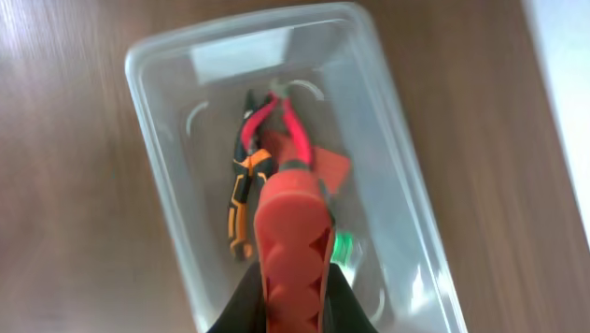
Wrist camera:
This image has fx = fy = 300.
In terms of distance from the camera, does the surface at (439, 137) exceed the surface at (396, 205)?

yes

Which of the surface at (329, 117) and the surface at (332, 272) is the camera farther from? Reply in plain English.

The surface at (329, 117) is deeper.

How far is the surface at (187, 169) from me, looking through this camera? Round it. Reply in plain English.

12 in.

